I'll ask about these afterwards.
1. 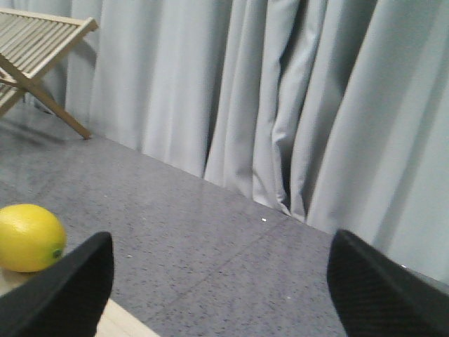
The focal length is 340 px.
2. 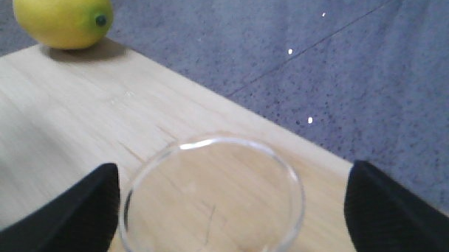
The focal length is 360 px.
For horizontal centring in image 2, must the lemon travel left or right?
right
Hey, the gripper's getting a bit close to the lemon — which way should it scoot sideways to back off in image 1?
right
